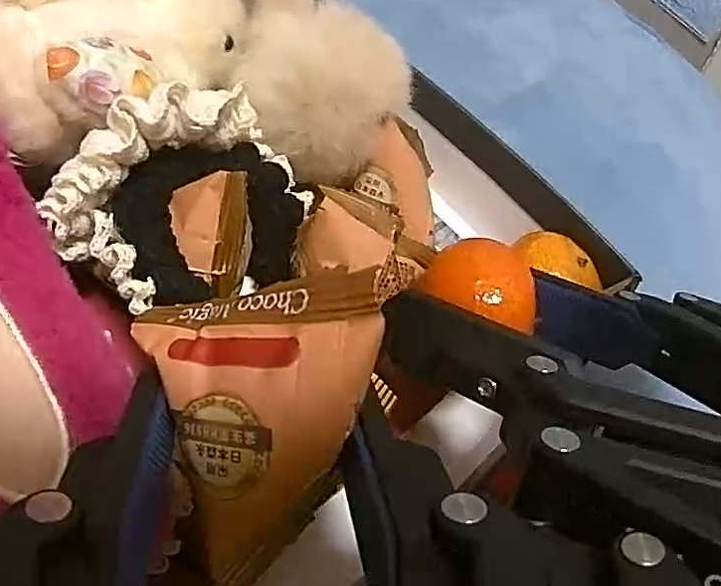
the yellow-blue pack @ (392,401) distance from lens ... No yellow-blue pack in this image
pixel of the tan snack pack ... (252,410)
